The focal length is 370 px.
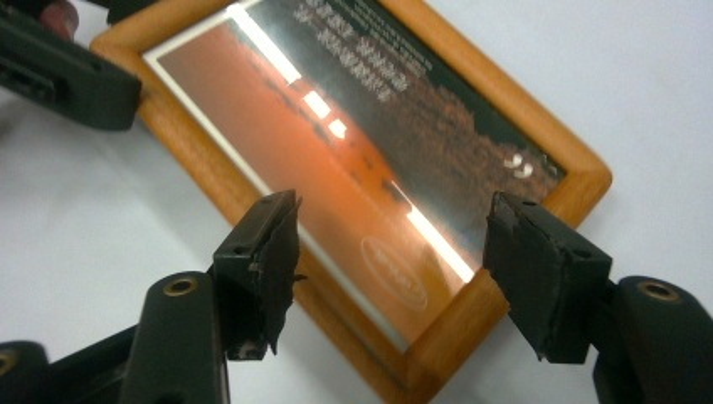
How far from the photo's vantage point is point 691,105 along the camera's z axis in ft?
0.587

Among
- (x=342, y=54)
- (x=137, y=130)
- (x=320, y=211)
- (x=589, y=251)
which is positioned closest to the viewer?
(x=589, y=251)

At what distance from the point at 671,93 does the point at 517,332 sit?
0.501 feet

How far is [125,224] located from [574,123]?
0.720ft

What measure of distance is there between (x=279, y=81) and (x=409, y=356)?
11.1 centimetres

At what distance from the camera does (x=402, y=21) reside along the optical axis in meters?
0.159

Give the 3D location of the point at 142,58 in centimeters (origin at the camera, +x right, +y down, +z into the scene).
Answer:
(-8.2, -5.5, 13.9)

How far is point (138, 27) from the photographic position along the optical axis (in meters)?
0.135

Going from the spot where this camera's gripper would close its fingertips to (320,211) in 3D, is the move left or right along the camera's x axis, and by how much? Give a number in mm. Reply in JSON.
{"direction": "left", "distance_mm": 20}

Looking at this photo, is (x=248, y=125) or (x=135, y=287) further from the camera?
(x=135, y=287)

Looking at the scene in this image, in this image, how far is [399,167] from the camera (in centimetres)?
12.6

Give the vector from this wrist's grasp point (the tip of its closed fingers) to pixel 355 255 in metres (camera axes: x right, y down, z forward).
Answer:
(-0.009, 0.010, 0.003)

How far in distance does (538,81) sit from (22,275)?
0.865 ft

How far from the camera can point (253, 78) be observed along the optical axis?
14.0 centimetres

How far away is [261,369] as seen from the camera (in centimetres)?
13.4

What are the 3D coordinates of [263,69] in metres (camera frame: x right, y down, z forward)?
(-0.036, -0.052, 0.144)

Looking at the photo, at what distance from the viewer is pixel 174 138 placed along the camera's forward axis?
131 mm

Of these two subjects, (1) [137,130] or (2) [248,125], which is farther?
(1) [137,130]

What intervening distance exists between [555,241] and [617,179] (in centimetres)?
12.2

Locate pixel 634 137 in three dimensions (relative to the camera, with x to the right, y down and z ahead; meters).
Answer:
(0.132, -0.031, 0.172)

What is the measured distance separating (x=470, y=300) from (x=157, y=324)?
0.078 m

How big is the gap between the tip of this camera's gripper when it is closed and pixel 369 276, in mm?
18

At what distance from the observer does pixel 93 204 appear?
17.5 cm

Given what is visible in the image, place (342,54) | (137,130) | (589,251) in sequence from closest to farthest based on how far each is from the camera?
(589,251)
(342,54)
(137,130)

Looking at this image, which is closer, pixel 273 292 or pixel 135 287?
pixel 273 292

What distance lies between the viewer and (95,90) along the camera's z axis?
0.374ft

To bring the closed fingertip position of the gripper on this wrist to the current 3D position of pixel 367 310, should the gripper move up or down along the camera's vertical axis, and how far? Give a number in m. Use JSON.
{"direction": "down", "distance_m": 0.030}
